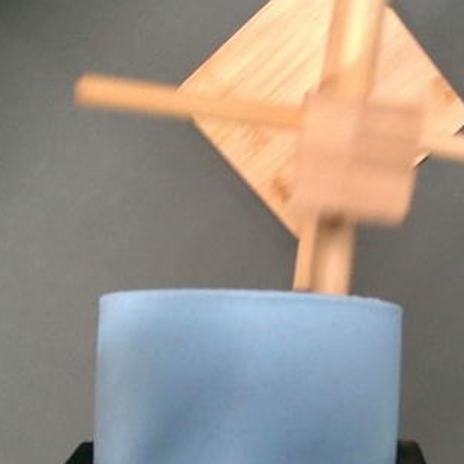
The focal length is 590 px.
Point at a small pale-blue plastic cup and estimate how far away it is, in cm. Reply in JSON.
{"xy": [246, 433], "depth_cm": 10.8}
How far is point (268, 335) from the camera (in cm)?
10.6
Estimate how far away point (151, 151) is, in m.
0.469
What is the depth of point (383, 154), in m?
0.119
